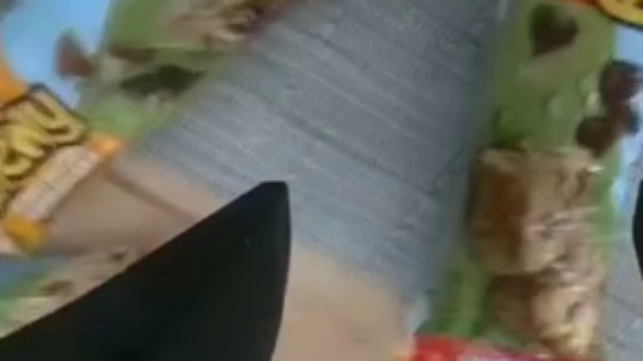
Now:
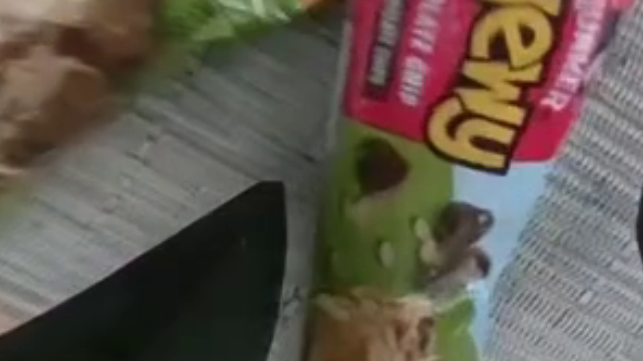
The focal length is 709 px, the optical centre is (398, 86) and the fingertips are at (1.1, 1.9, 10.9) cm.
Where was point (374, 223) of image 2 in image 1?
[544, 81]
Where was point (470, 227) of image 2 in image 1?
[627, 84]
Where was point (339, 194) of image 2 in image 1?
[513, 56]
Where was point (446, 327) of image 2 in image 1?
[599, 178]
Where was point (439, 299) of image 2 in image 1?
[598, 149]
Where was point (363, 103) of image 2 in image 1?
out of view
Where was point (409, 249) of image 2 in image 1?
[574, 102]
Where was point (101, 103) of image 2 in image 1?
out of view
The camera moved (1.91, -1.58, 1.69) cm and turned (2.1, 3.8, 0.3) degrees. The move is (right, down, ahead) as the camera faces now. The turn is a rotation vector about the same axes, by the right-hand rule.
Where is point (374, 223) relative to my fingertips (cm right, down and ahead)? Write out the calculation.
Match in image 1: (544, 81)
Lens distortion: small
With the camera's turn undone = (544, 81) rotated by (-2.1, -3.8, -0.3) degrees = (496, 106)
Shift in x = 496 - 374 = 122 px
Pixels from centre = 496 - 398 = 98 px
Depth = (focal length * move right - pixels from centre * move ahead) / shift = (709 * 1.91 - 98 * 1.69) / 122 = (1354.19 - 165.62) / 122 = 1188.57 / 122 = 9.7 cm
Right of the camera = (x - centre x) * depth / focal length = (374 - 398) * 9.7 / 709 = -0.3 cm
Down from the camera = (y - centre y) * depth / focal length = (223 - 86) * 9.7 / 709 = 1.9 cm
Offset = (right, down, depth) - fingertips = (-0.3, 1.9, 9.7) - (1.1, 1.9, 10.9) = (-1.4, 0.0, -1.2) cm
Is that point where the fingertips would close? yes
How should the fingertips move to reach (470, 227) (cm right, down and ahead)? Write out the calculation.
Match in image 1: (627, 84)
Lens distortion: small
With the camera's turn undone = (627, 84) rotated by (-2.1, -3.8, -0.3) degrees = (576, 109)
Shift in y = 109 - 227 = -118 px
Pixels from centre = 109 - 86 = 23 px
Depth = (focal length * move down - pixels from centre * move ahead) / shift = (709 * (-1.58) - 23 * 1.69) / (-118) = (-1120.22 - 38.87) / (-118) = -1159.09 / (-118) = 9.8 cm
Right of the camera = (x - centre x) * depth / focal length = (470 - 398) * 9.8 / 709 = 1.0 cm
Down from the camera = (y - centre y) * depth / focal length = (227 - 86) * 9.8 / 709 = 1.9 cm
Offset = (right, down, depth) - fingertips = (1.0, 1.9, 9.8) - (1.1, 1.9, 10.9) = (-0.1, 0.0, -1.1) cm
Is that point where the fingertips would close? yes
